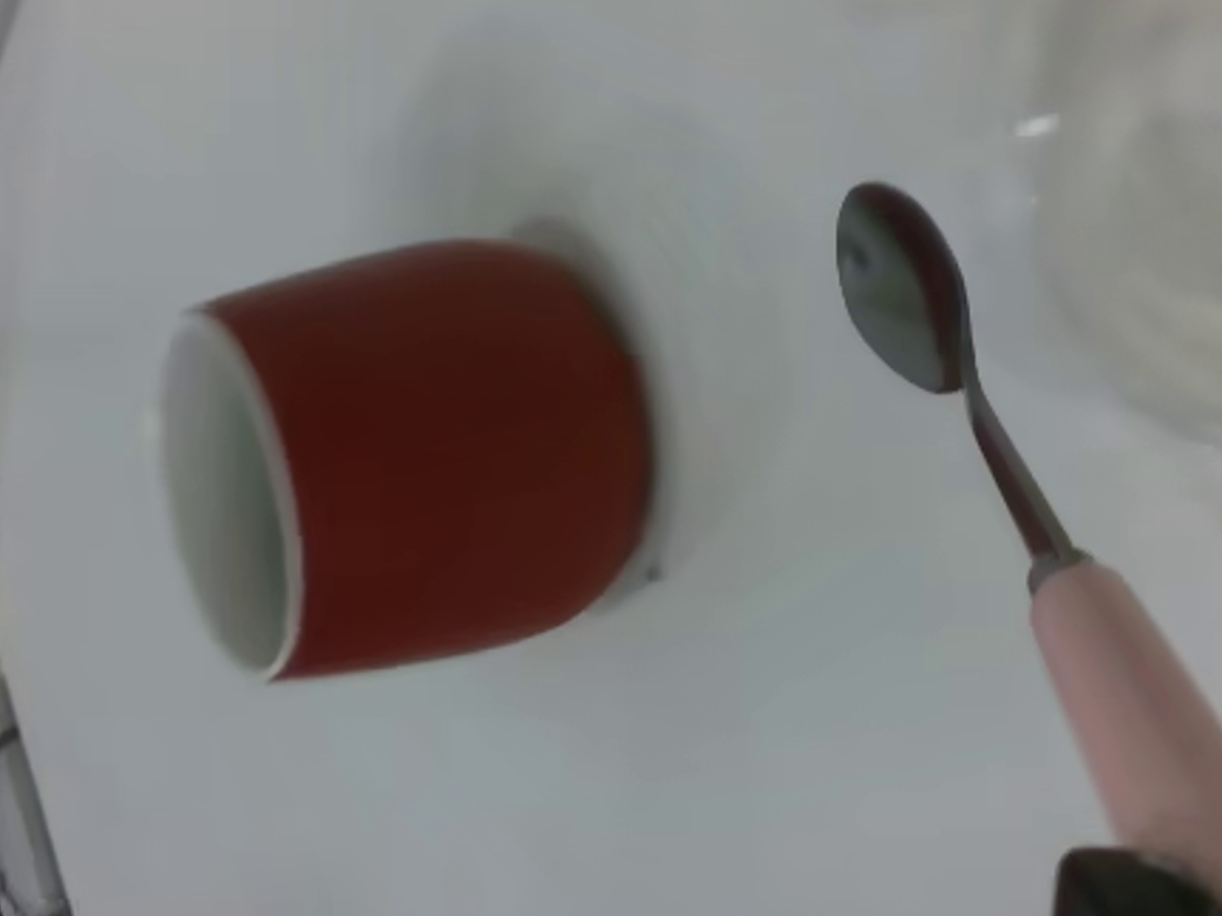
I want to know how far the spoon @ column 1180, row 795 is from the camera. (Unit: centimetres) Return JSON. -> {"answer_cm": 12.4}
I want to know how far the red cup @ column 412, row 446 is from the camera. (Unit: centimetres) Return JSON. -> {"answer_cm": 34.2}
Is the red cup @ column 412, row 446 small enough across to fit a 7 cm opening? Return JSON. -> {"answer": false}
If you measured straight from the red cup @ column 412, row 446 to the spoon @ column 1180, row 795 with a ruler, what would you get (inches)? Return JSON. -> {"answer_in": 9.1}
